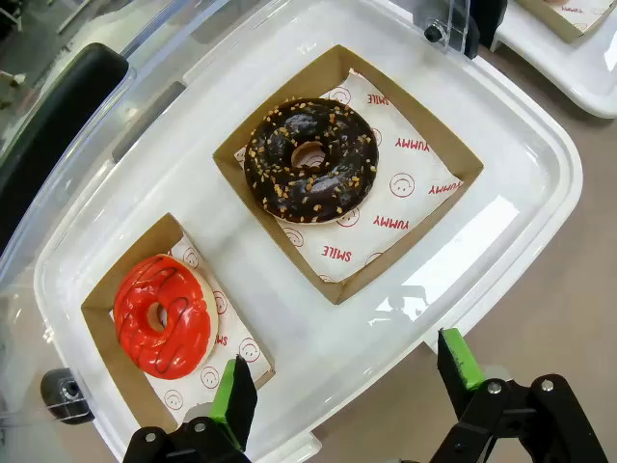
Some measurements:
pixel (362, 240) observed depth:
0.24 m
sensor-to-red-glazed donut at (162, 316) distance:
0.25 m
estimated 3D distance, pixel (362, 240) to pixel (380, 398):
0.11 m
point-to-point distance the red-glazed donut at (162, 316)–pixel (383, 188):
0.19 m
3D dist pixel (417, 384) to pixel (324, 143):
0.18 m
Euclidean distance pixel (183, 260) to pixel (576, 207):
0.30 m
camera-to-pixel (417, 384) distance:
0.23 m
